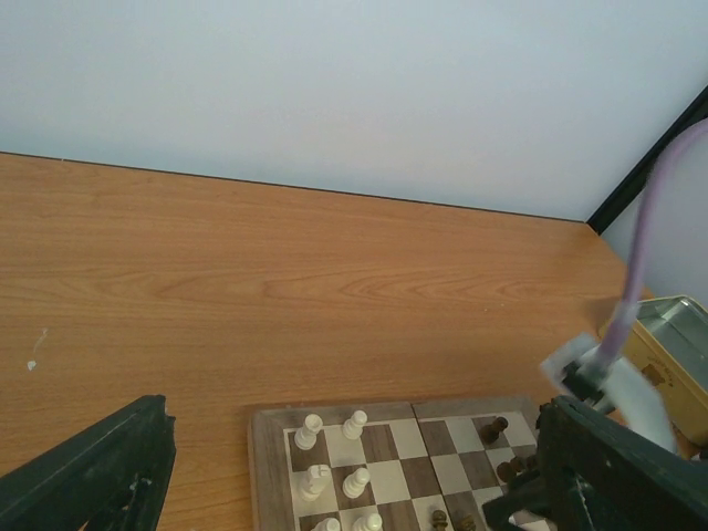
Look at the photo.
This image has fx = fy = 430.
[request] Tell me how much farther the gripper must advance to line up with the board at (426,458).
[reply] The forward distance from the fingertips along the gripper's axis to the board at (426,458) is 18.9 centimeters.
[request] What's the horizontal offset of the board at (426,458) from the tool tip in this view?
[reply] With respect to the gripper tips, the lateral displacement of the board at (426,458) is 6.0 centimeters right.
